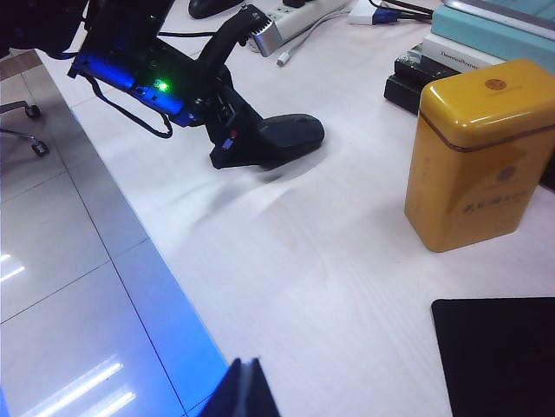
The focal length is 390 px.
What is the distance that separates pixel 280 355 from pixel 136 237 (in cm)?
124.9

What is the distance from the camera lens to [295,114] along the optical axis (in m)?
0.460

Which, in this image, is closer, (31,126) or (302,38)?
(302,38)

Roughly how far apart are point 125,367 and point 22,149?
135.3 cm

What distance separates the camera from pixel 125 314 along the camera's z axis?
1227mm

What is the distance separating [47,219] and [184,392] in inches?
37.32

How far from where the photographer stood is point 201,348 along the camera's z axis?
1.121 m

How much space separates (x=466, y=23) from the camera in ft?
1.327

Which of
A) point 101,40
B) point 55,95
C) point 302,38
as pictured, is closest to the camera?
point 101,40

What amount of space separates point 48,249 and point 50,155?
611mm

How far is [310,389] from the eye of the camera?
0.279 m

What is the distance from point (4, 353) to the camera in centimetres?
119.2

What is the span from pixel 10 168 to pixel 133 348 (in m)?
1.220

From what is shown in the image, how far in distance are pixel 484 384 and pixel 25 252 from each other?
1609 mm

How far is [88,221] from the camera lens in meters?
1.522

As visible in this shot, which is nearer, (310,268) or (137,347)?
(310,268)

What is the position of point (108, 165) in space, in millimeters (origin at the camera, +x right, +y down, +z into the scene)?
(-211, -51, 481)

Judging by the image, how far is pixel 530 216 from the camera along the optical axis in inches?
13.84

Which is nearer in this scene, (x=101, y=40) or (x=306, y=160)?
(x=101, y=40)

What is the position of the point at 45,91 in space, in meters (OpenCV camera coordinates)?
(-1.369, -0.667, 2.287)

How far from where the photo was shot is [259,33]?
1.117 feet

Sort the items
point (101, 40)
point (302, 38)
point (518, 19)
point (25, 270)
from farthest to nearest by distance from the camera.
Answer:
point (25, 270)
point (302, 38)
point (518, 19)
point (101, 40)

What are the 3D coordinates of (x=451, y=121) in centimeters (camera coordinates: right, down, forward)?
(10.8, -5.5, 25.2)
